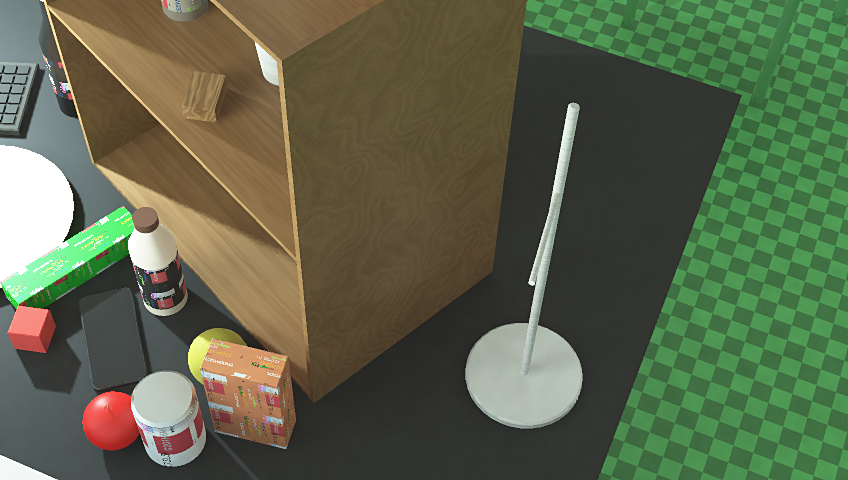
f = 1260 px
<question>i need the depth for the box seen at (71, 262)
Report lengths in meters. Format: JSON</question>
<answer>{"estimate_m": 1.63}</answer>
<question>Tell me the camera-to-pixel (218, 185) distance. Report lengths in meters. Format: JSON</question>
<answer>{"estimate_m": 1.74}</answer>
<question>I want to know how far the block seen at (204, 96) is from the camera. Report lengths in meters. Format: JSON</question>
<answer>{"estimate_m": 1.41}</answer>
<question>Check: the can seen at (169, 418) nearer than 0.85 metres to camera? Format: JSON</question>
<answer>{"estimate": false}</answer>
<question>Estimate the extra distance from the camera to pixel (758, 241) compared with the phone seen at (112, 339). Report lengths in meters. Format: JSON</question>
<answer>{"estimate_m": 1.17}</answer>
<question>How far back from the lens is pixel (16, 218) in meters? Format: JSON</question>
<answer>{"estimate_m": 1.71}</answer>
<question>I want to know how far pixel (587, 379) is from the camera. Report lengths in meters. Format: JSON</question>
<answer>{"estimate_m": 1.59}</answer>
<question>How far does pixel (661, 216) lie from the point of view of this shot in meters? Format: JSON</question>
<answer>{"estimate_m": 1.74}</answer>
